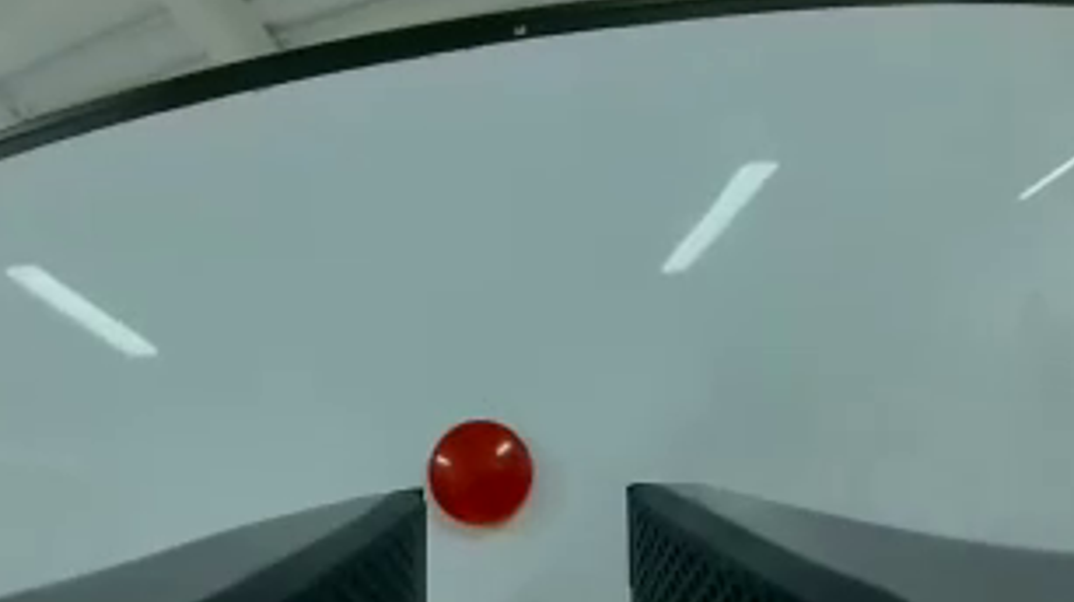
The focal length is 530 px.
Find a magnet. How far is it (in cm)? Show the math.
Location: (481, 470)
Edge pixels: (481, 421), (481, 526)
Apparent size = 526 - 421 = 105 px
Physical size ≈ 3.0 cm
Distance from the camera = focal length × physical size / apparent size = 530 × 3.0 / 105 = 15.1 cm
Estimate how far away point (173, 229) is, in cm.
18.4
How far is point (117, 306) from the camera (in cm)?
16.8
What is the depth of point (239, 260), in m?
0.18
